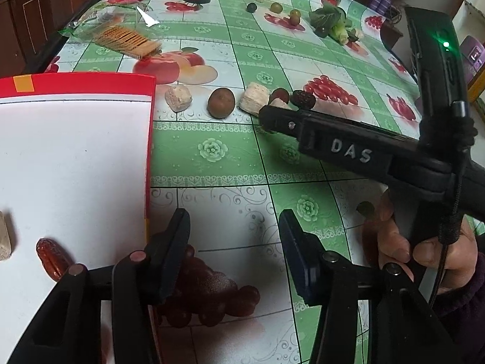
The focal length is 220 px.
**Tell me the width of the matte brown round fruit located at (221, 101) in the real world.**
0.9 inches

